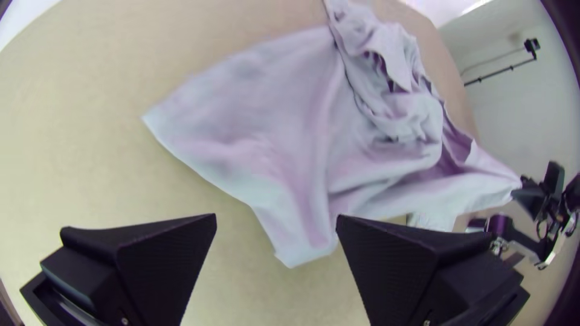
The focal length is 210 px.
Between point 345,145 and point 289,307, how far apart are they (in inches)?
7.23

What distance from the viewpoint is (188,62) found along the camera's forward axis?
6.76 inches

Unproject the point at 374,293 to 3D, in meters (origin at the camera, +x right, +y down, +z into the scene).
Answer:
(0.040, 0.052, 0.066)

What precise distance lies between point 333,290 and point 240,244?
0.12 metres

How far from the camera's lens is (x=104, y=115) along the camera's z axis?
0.14 meters

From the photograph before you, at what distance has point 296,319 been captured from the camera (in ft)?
0.60

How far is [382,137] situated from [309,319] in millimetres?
229

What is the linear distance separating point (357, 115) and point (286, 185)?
11.9cm

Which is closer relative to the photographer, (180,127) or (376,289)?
(376,289)

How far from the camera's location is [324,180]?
0.20 metres

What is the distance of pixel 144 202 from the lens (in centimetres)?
14.9

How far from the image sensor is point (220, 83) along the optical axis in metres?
0.18

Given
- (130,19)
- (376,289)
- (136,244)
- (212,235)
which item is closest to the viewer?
(136,244)

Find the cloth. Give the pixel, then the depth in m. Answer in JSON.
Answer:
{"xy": [302, 244], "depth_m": 0.180}

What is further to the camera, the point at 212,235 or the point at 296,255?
the point at 296,255

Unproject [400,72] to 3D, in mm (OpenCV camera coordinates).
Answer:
(155, -117, 209)

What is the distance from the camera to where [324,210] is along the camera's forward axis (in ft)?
0.62

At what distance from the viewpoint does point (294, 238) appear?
7.06 inches
